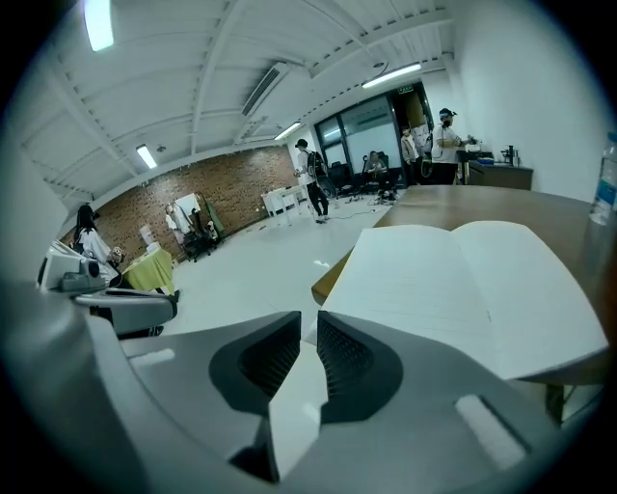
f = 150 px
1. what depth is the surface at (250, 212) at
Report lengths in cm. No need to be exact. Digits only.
446
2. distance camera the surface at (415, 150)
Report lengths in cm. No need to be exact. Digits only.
259
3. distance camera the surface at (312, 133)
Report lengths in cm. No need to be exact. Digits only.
397
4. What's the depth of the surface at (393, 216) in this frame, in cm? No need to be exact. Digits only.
30
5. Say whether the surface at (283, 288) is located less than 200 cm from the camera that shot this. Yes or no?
Yes.
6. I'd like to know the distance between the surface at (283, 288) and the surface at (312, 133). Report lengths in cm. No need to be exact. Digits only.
471
